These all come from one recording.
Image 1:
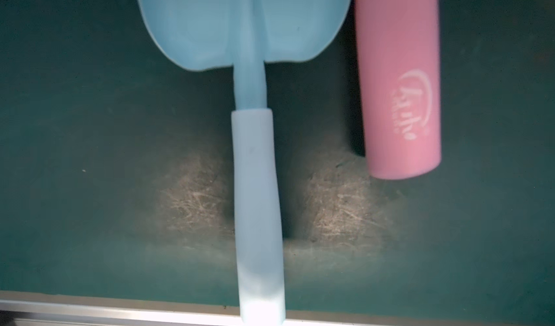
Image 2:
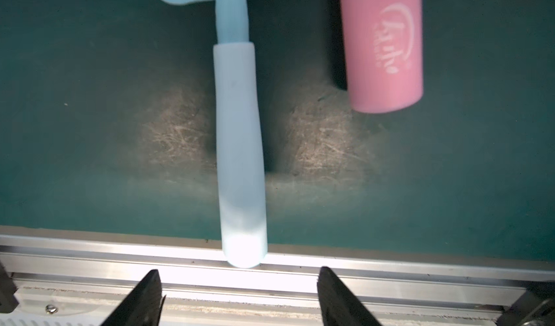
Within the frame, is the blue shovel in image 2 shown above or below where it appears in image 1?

above

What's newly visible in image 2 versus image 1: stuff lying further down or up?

down

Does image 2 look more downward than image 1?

yes

